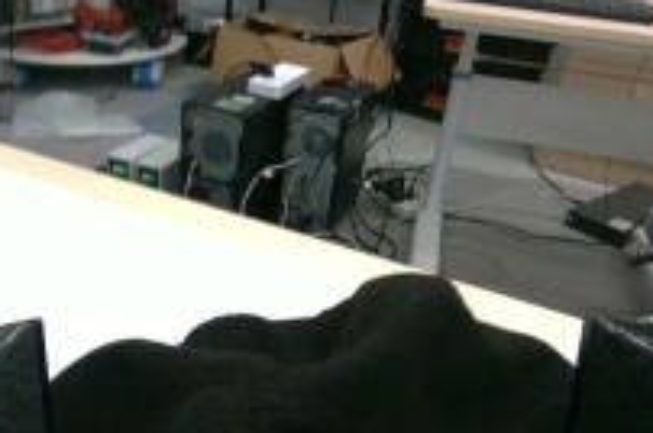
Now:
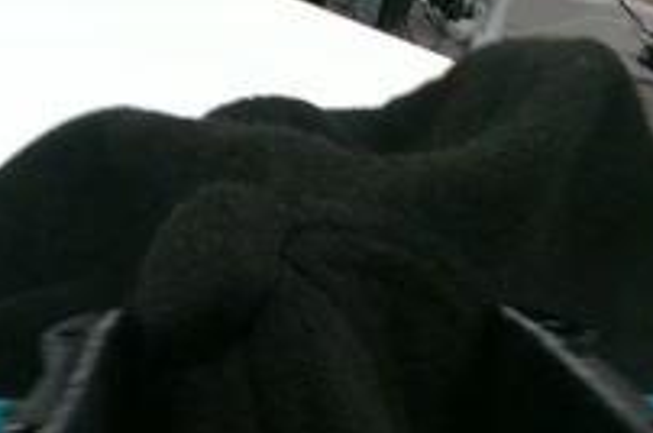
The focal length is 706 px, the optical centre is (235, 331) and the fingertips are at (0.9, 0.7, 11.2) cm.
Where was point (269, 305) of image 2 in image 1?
out of view
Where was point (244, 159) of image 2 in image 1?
[221, 372]
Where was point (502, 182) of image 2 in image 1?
[365, 376]
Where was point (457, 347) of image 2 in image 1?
out of view
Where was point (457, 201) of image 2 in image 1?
[339, 390]
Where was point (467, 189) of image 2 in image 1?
[344, 382]
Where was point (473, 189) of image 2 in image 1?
[348, 381]
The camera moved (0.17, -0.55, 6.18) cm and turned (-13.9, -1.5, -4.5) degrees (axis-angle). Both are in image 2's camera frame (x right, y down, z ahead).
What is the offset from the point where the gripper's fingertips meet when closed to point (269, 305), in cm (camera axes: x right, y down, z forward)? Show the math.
Same point in image 1: out of view, so can't triangulate
Depth ≈ 9.4 cm
Right of the camera = (x − centre x) × depth / focal length = (269 − 235) × 9.4 / 706 = 0.5 cm
Down from the camera = (y − centre y) × depth / focal length = (305 − 331) × 9.4 / 706 = -0.3 cm
From the fingertips = (right, down, depth) − fingertips = (0.5, -0.3, 9.4) − (0.9, 0.7, 11.2) = (-0.4, -1.0, -1.8) cm
Between the fingers? maybe
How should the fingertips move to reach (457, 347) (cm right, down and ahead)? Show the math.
Same point in image 1: out of view, so can't triangulate
Depth ≈ 10.8 cm
Right of the camera = (x − centre x) × depth / focal length = (457 − 235) × 10.8 / 706 = 3.4 cm
Down from the camera = (y − centre y) × depth / focal length = (347 − 331) × 10.8 / 706 = 0.2 cm
From the fingertips = (right, down, depth) − fingertips = (3.4, 0.2, 10.8) − (0.9, 0.7, 11.2) = (2.5, -0.5, -0.4) cm
Between the fingers? maybe
